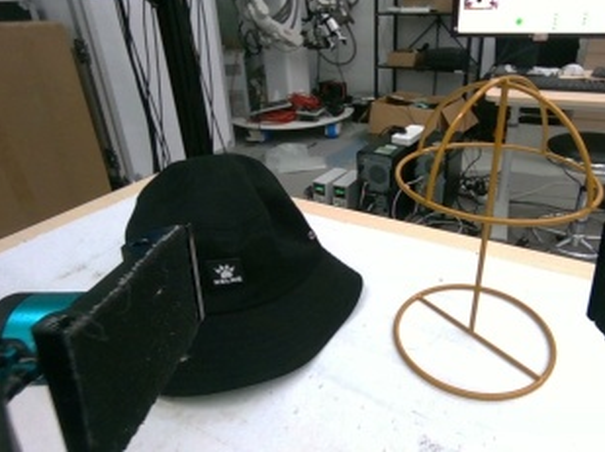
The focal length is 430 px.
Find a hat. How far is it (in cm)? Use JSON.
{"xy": [280, 290], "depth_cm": 40.4}
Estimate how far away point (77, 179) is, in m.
1.993
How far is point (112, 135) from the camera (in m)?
2.059
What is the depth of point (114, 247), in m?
0.607
